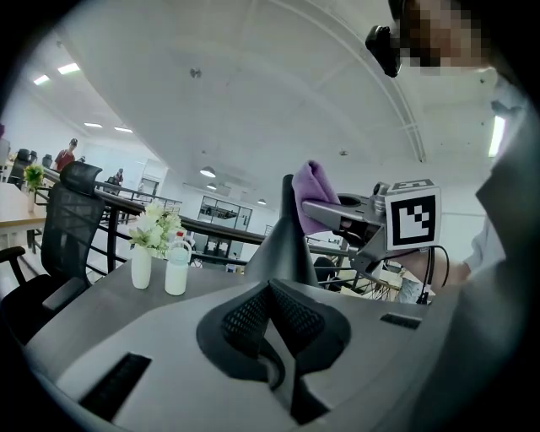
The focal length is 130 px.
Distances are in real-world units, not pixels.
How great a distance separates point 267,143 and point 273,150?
1.086ft

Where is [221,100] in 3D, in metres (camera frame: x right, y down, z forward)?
(-1.080, -2.579, 2.167)

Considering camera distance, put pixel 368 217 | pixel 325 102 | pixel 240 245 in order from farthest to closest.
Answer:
pixel 240 245 → pixel 325 102 → pixel 368 217

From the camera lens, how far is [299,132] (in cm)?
286.8

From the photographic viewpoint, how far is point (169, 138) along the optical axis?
267.1 centimetres

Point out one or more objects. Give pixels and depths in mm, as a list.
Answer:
- lamp [283,240]: 222 mm

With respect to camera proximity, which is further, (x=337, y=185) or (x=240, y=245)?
(x=240, y=245)

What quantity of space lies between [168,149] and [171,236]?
4439mm

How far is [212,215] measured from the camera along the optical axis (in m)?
6.629

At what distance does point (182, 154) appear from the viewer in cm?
397.6

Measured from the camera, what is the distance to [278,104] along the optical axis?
222.1 cm

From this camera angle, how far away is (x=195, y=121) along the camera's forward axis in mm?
2654

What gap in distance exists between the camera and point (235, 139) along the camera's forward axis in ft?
11.259

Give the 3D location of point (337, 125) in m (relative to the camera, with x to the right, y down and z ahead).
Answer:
(1.513, -2.019, 2.281)

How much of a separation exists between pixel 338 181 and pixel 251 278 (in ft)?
17.133

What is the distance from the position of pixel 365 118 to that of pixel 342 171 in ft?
6.952

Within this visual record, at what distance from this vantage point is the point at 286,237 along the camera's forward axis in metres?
0.226

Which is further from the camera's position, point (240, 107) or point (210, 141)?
point (210, 141)
